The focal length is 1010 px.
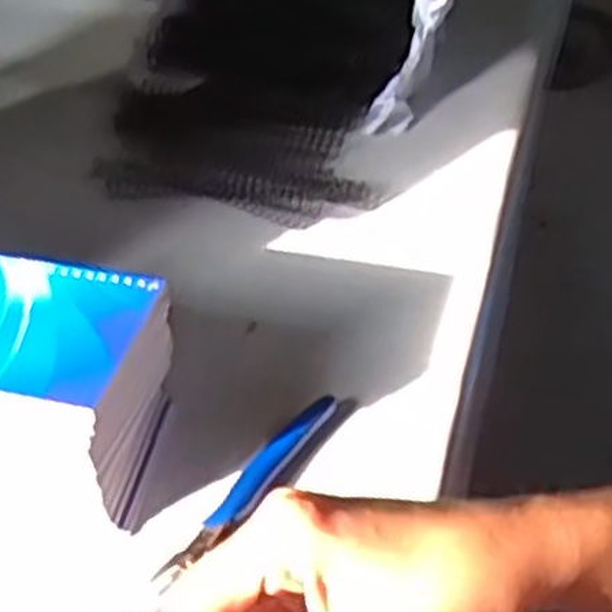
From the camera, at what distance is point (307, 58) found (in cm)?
67.8

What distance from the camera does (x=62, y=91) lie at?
0.722 meters

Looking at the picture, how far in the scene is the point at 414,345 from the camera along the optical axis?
1.725ft

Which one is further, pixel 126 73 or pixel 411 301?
pixel 126 73

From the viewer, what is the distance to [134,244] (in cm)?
60.1

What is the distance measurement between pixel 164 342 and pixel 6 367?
0.275 ft

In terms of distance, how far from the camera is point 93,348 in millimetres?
400

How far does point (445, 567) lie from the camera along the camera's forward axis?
0.956 feet

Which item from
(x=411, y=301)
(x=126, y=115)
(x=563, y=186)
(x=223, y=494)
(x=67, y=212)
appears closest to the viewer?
(x=223, y=494)

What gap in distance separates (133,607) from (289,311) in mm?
193

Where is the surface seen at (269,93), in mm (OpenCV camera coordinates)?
(-26, -141, 683)

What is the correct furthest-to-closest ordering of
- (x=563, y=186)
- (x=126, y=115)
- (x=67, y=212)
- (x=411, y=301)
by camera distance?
(x=563, y=186) > (x=126, y=115) > (x=67, y=212) > (x=411, y=301)

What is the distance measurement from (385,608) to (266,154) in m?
0.408

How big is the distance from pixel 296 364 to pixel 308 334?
0.023m

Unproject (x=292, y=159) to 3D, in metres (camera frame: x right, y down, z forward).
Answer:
(-0.010, -0.091, 0.639)

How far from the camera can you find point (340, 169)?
25.04 inches

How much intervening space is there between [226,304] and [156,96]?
8.59 inches

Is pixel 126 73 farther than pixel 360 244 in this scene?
Yes

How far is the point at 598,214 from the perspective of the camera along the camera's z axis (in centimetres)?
195.4

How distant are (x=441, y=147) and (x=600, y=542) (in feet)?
1.269

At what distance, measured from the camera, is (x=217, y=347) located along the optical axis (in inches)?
20.70

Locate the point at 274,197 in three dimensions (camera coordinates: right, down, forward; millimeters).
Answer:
(-20, -64, 610)

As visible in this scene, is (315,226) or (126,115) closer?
(315,226)
